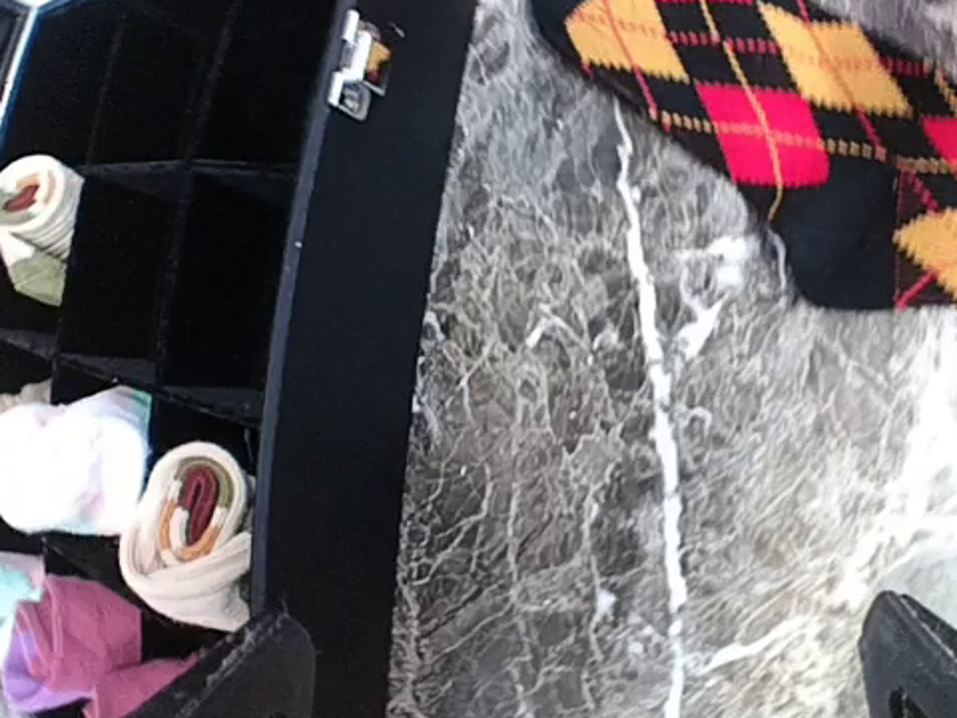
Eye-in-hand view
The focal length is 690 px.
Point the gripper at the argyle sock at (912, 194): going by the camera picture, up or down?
In the picture, up.
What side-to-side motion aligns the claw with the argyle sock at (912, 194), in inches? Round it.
I'd say 4 inches to the right.
